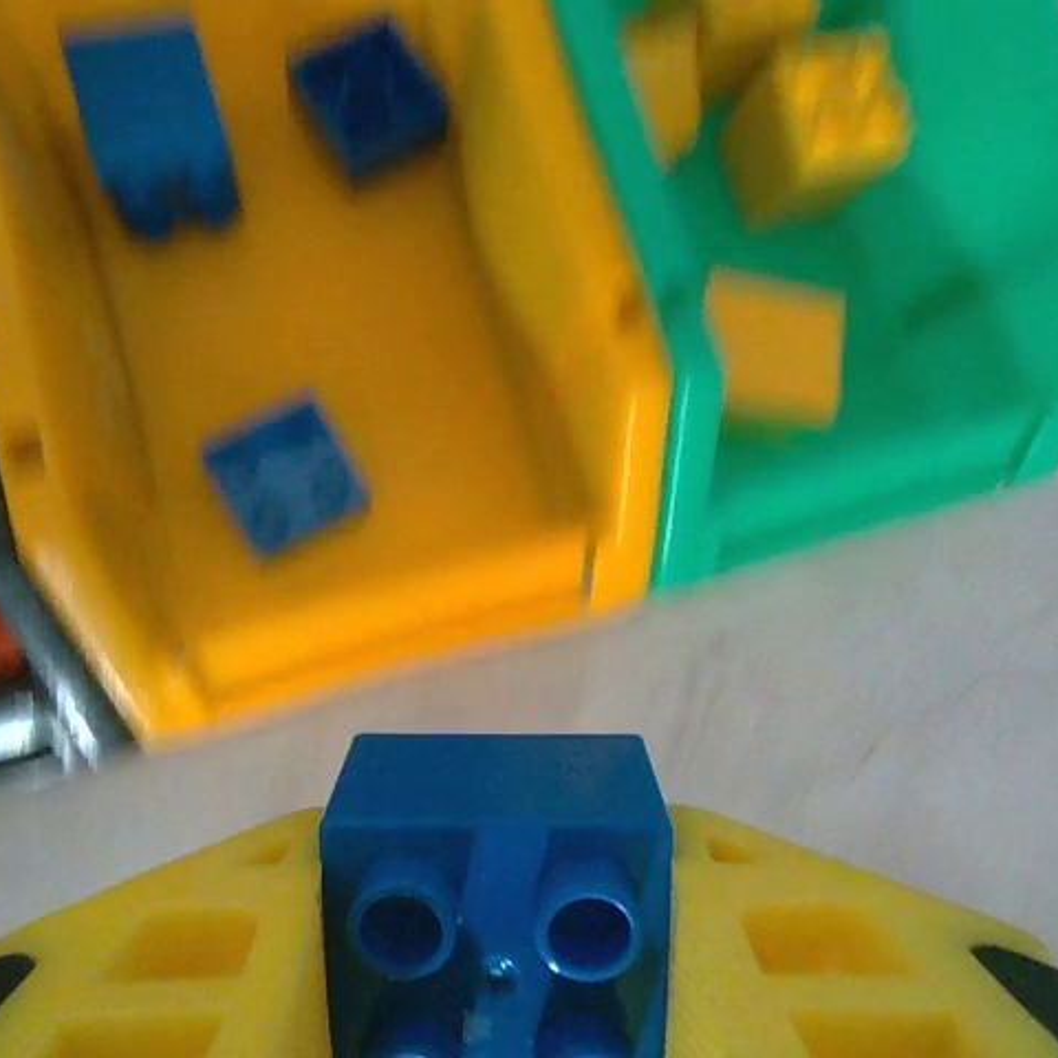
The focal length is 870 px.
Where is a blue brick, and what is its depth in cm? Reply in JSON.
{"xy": [378, 109], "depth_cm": 22.2}
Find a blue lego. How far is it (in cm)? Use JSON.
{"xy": [153, 122], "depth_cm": 20.2}
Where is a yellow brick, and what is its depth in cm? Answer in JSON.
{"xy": [818, 126], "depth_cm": 22.2}
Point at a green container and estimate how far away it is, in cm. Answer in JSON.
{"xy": [995, 265], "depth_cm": 21.1}
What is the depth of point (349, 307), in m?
0.236
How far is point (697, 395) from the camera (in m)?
0.170
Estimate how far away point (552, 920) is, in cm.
7.5
